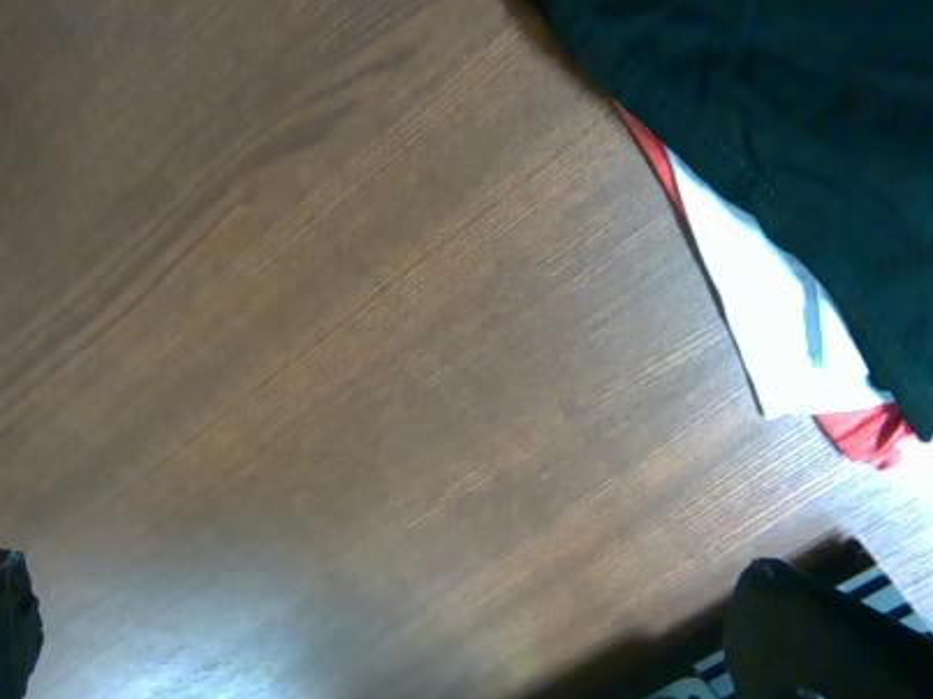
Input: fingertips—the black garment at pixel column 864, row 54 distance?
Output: I'd put it at 11.9 in.
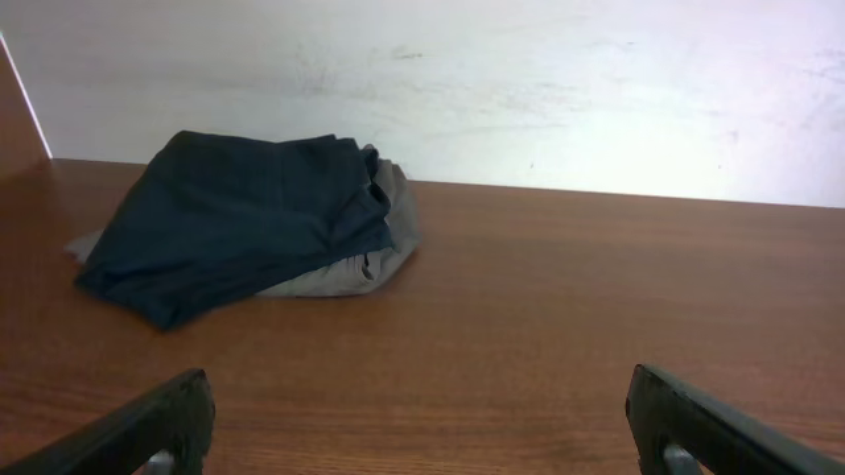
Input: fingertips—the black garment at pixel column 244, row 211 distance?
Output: I'd put it at 13.5 in.
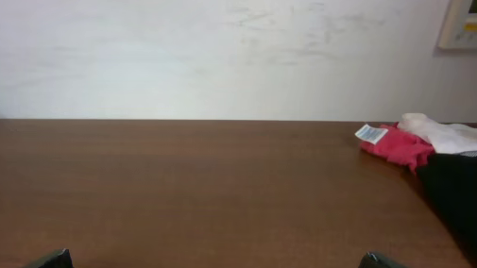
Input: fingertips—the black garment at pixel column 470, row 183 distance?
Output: I'd put it at 16.9 in.
